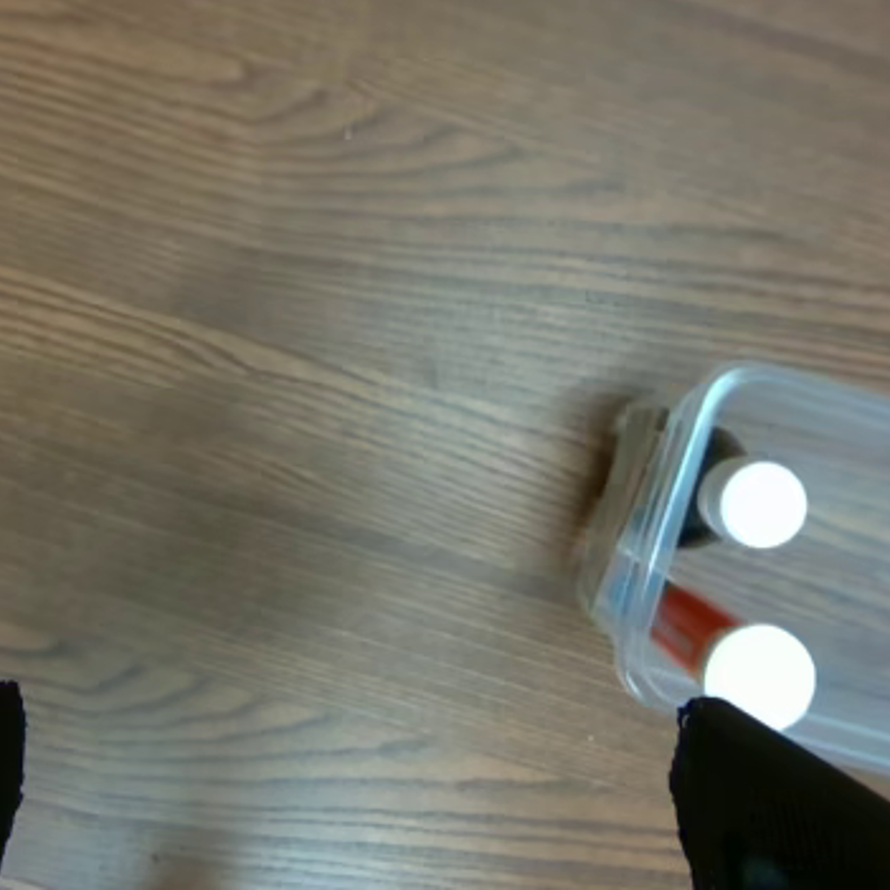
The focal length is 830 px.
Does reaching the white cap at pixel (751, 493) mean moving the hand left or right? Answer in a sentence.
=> Aligning the TCP with the white cap at pixel (751, 493) requires a shift to the right.
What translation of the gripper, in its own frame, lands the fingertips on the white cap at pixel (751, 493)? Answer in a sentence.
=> Go 0.139 metres to the right, 0.069 metres down and 0.172 metres forward.
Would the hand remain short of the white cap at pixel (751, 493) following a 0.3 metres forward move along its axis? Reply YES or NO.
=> NO
